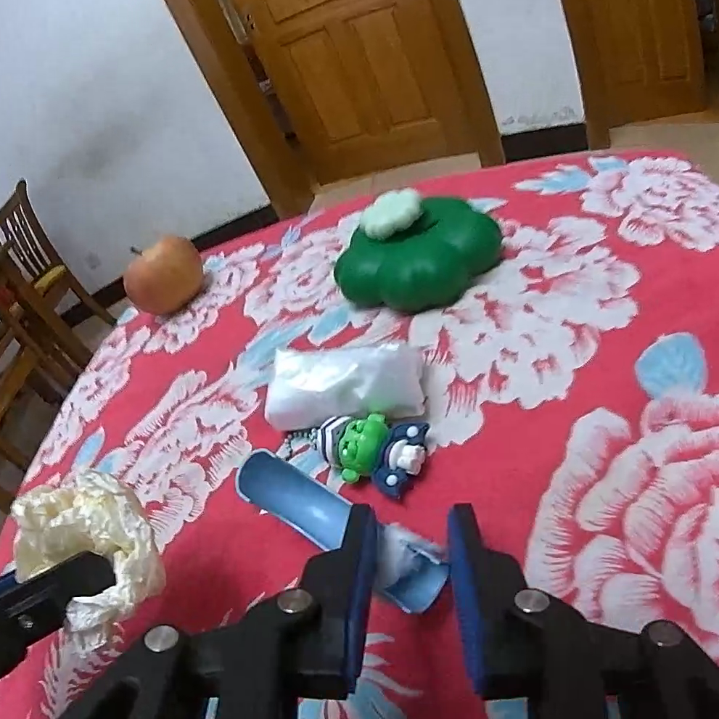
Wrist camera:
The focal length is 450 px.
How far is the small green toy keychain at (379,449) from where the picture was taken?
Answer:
That's 16.4 cm.
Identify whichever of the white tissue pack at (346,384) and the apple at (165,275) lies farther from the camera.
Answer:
It would be the apple.
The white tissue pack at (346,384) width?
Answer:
Maybe 2.8 cm.
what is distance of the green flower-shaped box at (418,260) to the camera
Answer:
The green flower-shaped box at (418,260) sits about 21.7 cm away.
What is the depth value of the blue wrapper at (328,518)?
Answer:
Approximately 13.4 cm.
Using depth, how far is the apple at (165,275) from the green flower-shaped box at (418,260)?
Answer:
Approximately 22.4 cm.
